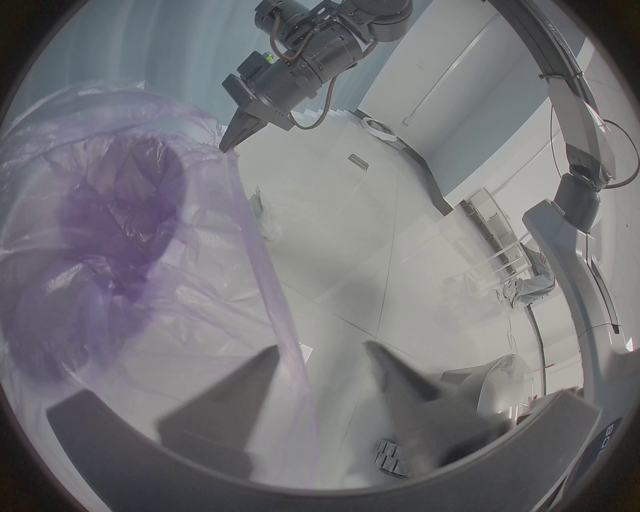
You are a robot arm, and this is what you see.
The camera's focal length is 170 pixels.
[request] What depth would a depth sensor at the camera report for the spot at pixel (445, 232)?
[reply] 912 mm
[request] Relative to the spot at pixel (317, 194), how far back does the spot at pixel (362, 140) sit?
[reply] 559 mm
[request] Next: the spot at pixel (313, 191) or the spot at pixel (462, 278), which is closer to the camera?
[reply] the spot at pixel (313, 191)
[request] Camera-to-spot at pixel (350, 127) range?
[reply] 1135 mm
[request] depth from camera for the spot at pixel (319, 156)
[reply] 668 mm
